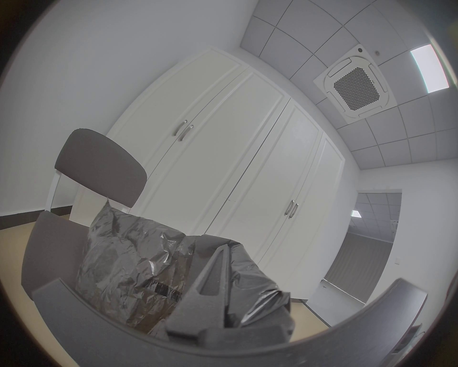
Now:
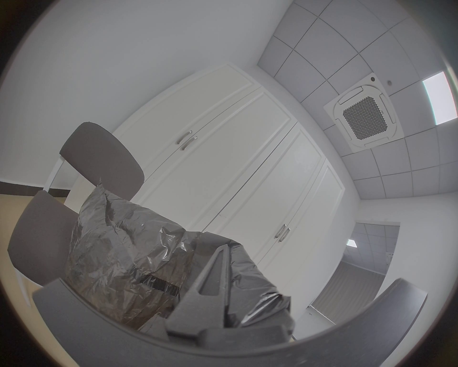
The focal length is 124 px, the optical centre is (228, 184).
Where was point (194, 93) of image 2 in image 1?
[182, 82]
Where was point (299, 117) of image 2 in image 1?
[290, 93]
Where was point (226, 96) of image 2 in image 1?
[215, 80]
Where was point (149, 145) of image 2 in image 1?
[145, 142]
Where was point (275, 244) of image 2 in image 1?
[286, 220]
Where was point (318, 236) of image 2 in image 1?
[325, 209]
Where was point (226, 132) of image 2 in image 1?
[222, 117]
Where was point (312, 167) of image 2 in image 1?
[311, 141]
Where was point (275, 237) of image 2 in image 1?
[285, 214]
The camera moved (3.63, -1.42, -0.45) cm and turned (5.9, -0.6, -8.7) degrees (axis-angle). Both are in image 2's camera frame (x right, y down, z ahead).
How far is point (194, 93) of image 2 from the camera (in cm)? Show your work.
In image 1: (182, 82)
Lens distortion: too large to triangulate
Estimated depth ≈ 67.4 cm
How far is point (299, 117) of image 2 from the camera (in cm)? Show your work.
In image 1: (290, 93)
Lens distortion: too large to triangulate
Estimated depth ≈ 159.7 cm
